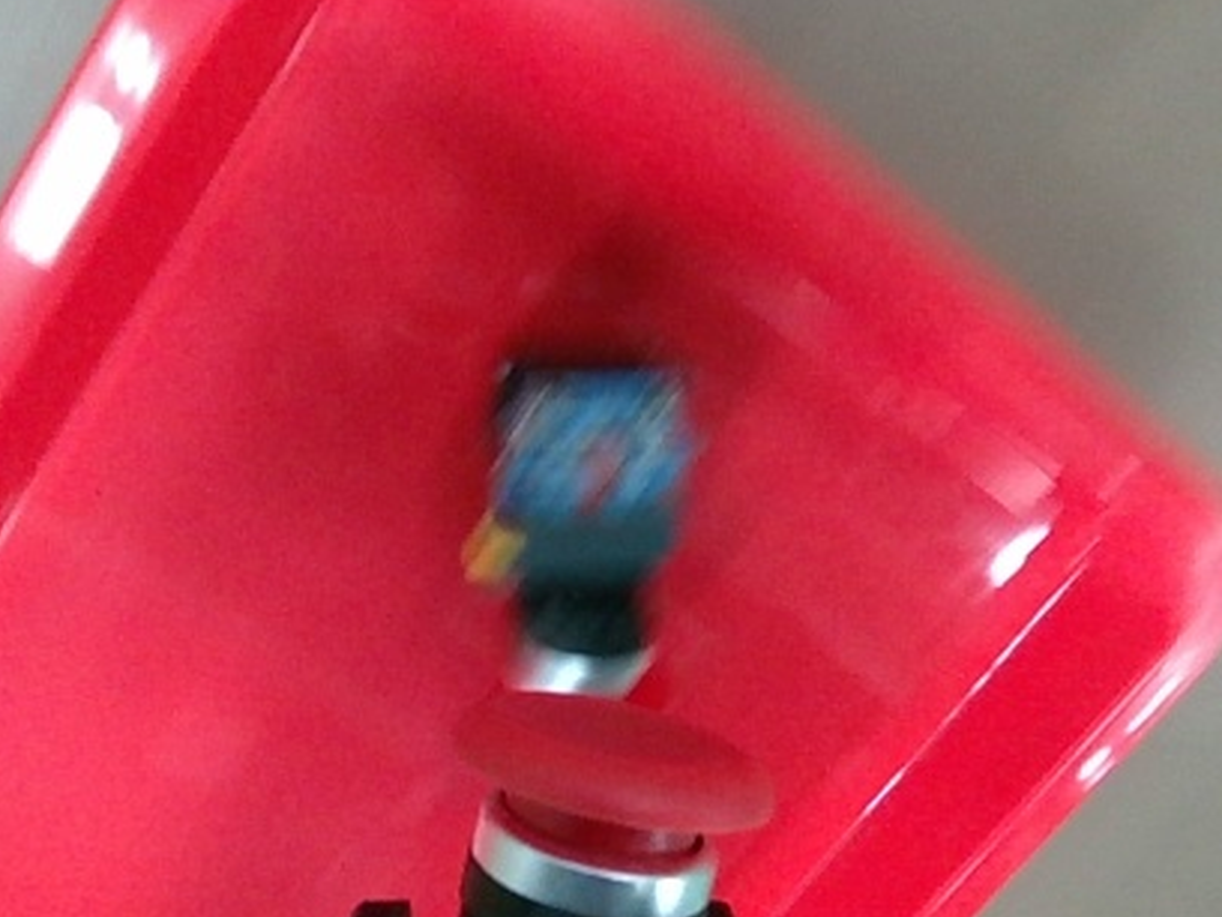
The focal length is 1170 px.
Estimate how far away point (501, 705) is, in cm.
14.5
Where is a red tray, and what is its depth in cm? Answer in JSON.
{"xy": [94, 546], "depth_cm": 23.1}
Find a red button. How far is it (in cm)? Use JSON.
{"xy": [603, 801], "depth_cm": 13.0}
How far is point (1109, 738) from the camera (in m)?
0.274
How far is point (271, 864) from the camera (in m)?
0.273
